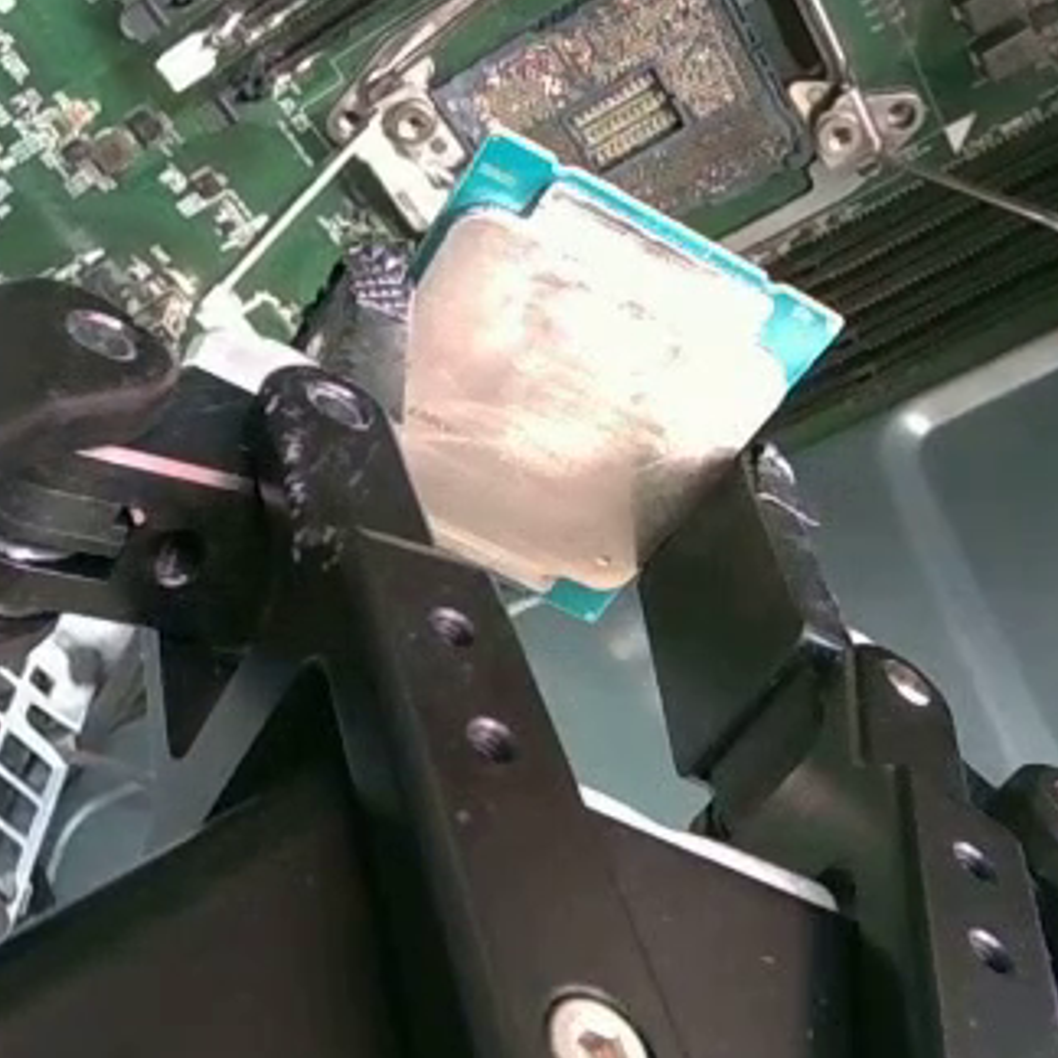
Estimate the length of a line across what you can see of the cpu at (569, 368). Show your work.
Real size ≈ 4.3 cm
Edges: (421, 241), (704, 483)
Size in pixels = √((704 - 421)² + (483 - 241)²) = 372 px
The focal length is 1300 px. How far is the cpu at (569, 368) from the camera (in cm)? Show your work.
Distance = focal length · real size / size in pixels = 1300 · 4.3 / 372 = 15.0 cm
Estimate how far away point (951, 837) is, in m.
0.095
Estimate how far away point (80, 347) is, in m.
0.100
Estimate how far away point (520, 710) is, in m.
0.083
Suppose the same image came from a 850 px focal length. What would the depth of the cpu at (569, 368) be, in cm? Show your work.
Distance = focal length · real size / size in pixels = 850 · 4.3 / 372 = 9.8 cm
